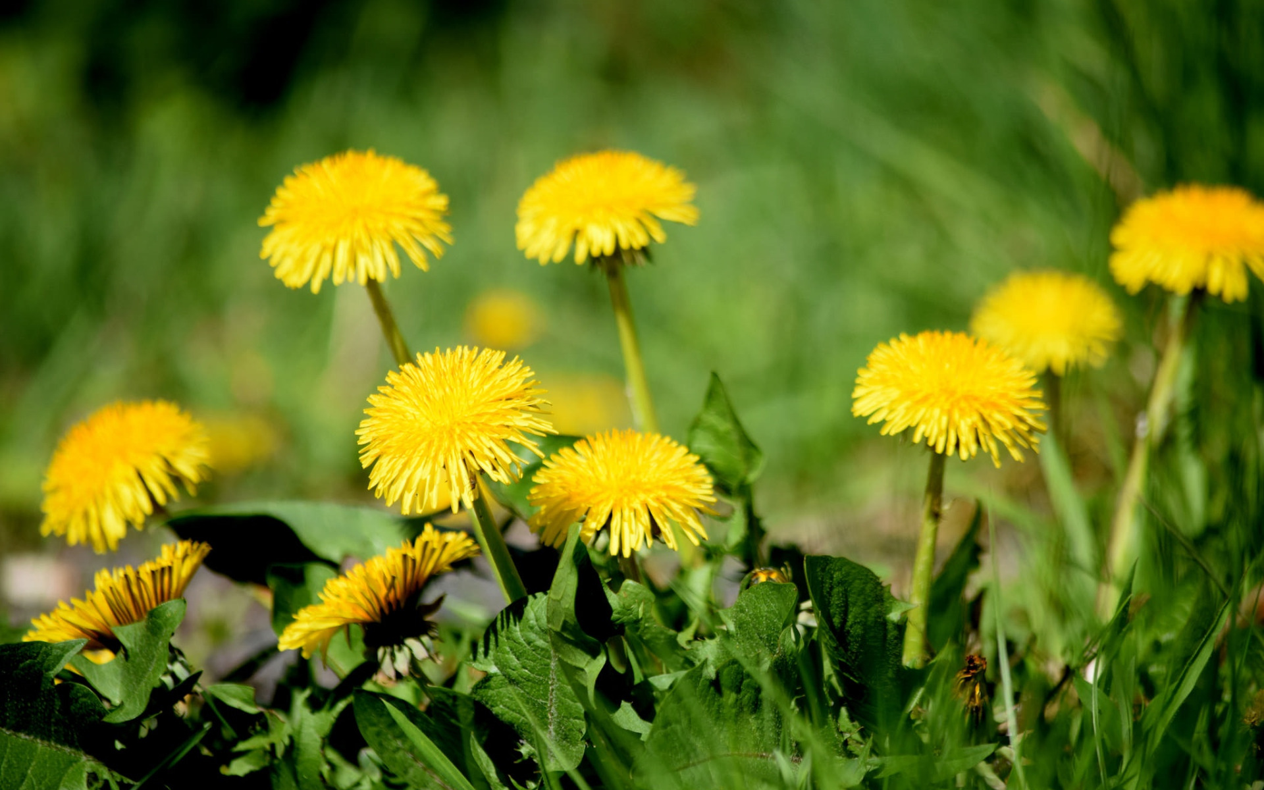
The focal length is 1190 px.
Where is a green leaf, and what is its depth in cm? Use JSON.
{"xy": [288, 535], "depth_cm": 25.7}
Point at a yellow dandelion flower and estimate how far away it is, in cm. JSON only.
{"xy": [379, 596], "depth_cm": 21.5}
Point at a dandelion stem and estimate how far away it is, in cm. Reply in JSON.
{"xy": [1145, 444], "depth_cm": 28.2}
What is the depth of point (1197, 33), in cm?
38.2
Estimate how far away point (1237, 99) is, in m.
0.369
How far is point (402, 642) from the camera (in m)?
0.218
